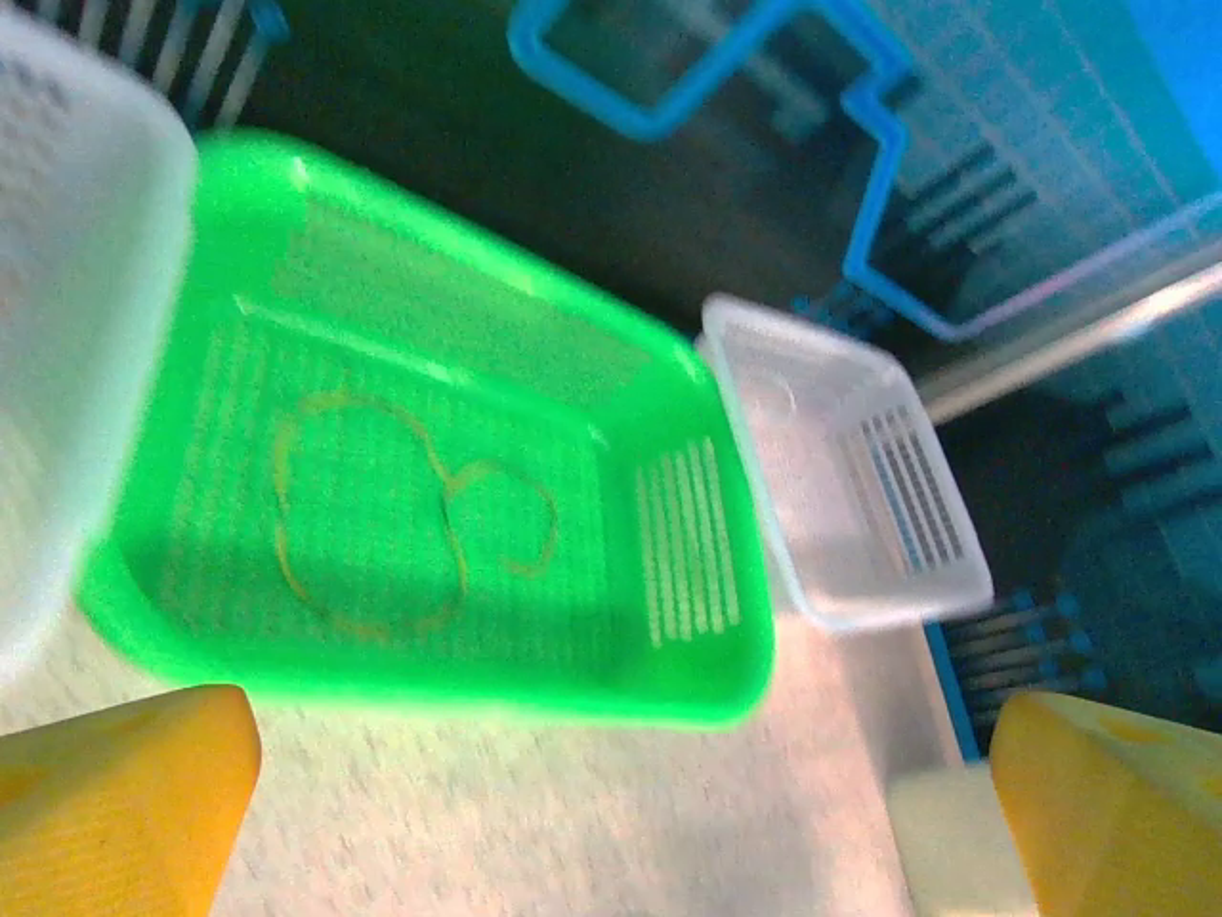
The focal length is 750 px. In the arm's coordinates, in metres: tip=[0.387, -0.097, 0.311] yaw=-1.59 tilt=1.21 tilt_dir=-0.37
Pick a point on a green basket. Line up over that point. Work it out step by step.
Green basket: at (430, 476)
Spot straight below the gripper: (91, 874)
Error right in the picture ≈ 0.103 m
Error up in the picture ≈ 0.221 m
Picture right, in the arm's axes = (cos(yaw), sin(yaw)) = (cos(-1.59), sin(-1.59)) = (-0.019, -1.000)
Picture up, in the arm's axes = (-sin(yaw), cos(yaw)) = (1.000, -0.019)
Move = error right * picture right + error up * picture up = 0.103 * (-0.019, -1.000) + 0.221 * (1.000, -0.019) = (0.219, -0.107) m
New position = tip + move = (0.387, -0.097) + (0.219, -0.107) = (0.606, -0.204) m
Distance to move = sqrt(0.219^2 + (-0.107)^2) = 0.244 m
Already lined up (within 0.02 m)? 0.244 >= 0.02, so no
